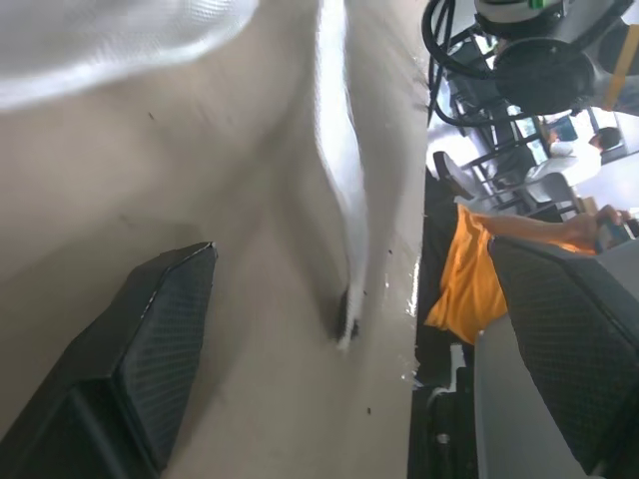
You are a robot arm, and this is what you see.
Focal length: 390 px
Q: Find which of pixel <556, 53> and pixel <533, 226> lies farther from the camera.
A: Pixel <533, 226>.
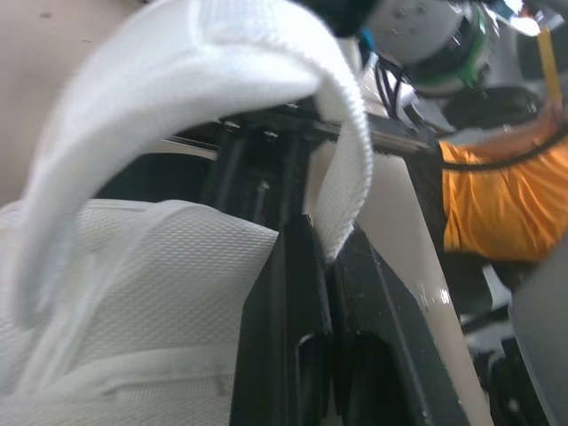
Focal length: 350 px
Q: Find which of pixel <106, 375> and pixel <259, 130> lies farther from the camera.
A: Pixel <259, 130>.
